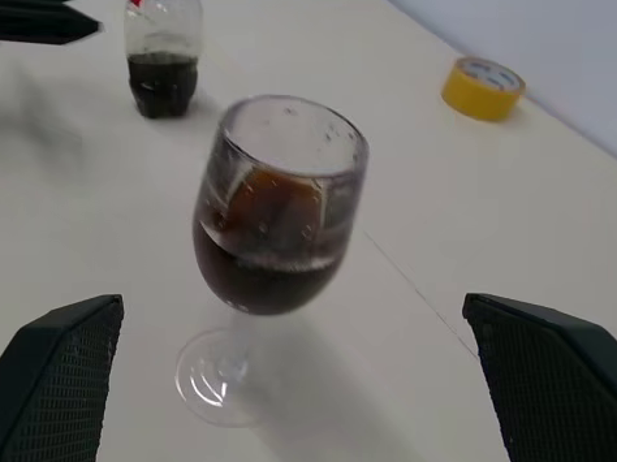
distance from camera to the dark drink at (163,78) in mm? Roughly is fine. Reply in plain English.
As far as I can tell, the dark drink at (163,78) is 450 mm from the camera.
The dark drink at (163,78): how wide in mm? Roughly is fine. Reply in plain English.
The estimated width of the dark drink at (163,78) is 59 mm.
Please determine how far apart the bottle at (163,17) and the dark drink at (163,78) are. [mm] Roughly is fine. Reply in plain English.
The distance from the bottle at (163,17) to the dark drink at (163,78) is 51 mm.
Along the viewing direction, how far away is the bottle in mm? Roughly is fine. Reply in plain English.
The distance between the lens and the bottle is 416 mm.
